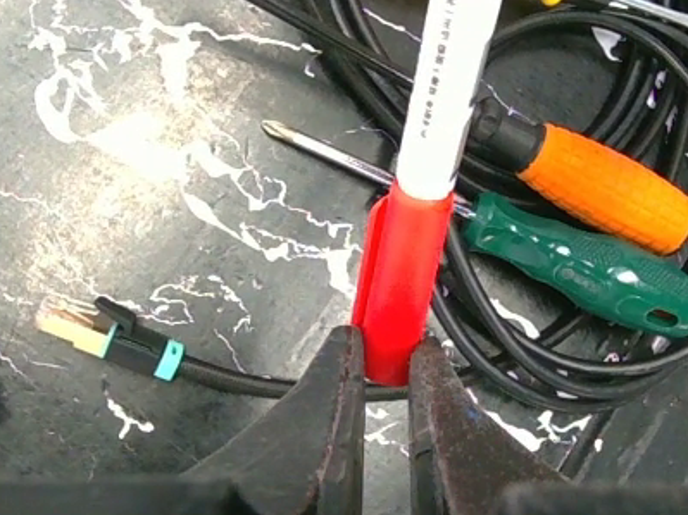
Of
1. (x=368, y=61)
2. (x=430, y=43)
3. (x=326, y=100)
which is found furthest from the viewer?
(x=326, y=100)

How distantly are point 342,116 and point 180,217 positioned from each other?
0.064m

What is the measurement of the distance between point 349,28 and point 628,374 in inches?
5.98

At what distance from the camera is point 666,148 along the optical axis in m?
0.282

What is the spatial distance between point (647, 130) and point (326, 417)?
224 mm

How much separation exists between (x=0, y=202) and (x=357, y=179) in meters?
0.110

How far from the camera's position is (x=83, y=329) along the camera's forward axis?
0.219 m

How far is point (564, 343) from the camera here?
26.6cm

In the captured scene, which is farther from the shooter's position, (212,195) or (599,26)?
(599,26)

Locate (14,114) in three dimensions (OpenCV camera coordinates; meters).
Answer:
(-0.099, -0.043, 0.233)

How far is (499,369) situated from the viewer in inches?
9.49

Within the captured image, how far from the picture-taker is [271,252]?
246 millimetres

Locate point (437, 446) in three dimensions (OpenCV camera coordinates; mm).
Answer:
(12, 23, 90)

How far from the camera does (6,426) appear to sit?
0.225 m

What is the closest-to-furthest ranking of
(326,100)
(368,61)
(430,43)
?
(430,43) → (368,61) → (326,100)

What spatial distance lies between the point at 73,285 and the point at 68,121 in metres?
0.051

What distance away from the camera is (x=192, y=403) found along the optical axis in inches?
9.34

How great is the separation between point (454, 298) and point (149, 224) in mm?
104

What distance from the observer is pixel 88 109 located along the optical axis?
0.779 ft

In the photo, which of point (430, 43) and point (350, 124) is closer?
point (430, 43)

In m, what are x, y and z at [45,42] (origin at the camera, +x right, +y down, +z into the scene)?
(-0.091, -0.067, 0.236)

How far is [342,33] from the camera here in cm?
22.9

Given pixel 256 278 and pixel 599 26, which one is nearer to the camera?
pixel 256 278
